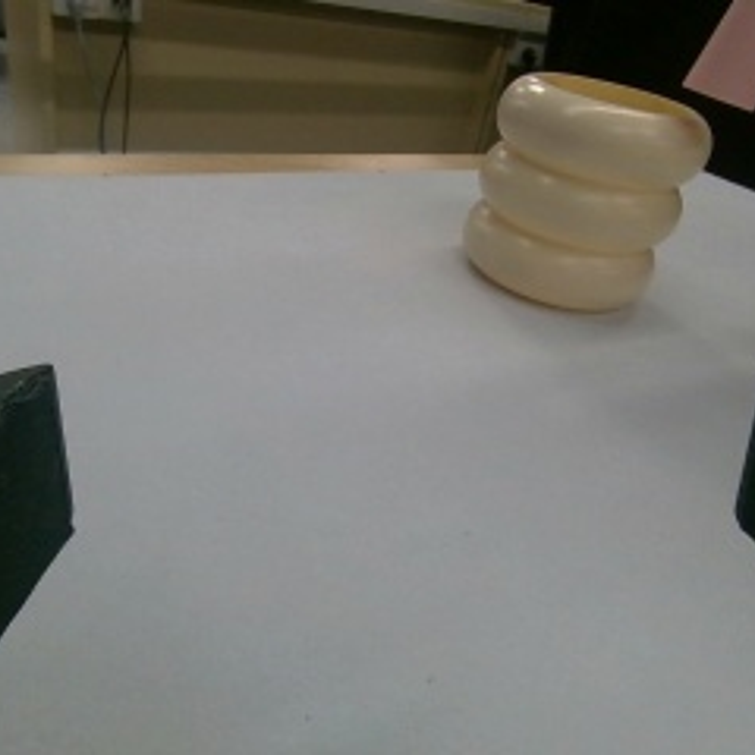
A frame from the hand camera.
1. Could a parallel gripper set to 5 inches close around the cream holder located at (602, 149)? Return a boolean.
True
